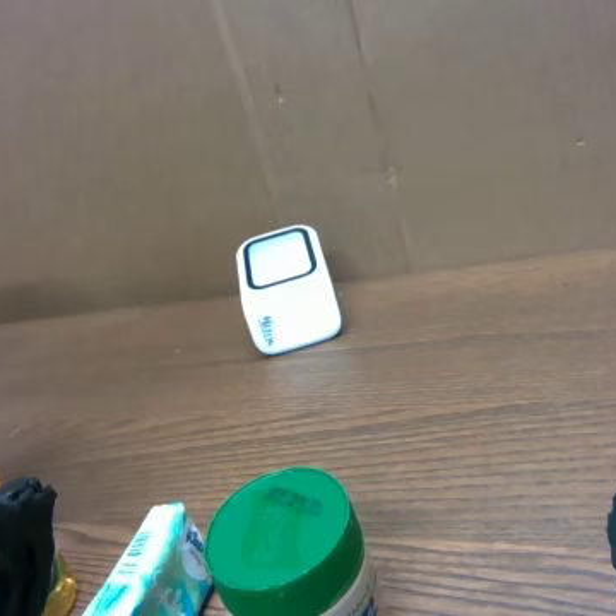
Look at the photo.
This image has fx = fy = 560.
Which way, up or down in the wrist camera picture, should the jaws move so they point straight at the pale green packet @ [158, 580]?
Go down to aim at the pale green packet @ [158, 580].
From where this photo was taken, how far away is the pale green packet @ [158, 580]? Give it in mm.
The pale green packet @ [158, 580] sits about 275 mm away.
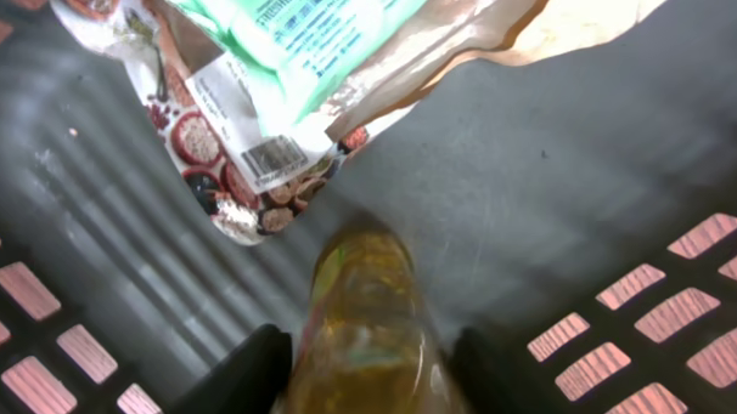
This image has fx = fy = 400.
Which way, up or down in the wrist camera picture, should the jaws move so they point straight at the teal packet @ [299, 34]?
Go up to aim at the teal packet @ [299, 34].
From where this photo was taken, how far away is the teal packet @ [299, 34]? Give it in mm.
The teal packet @ [299, 34] sits about 105 mm away.
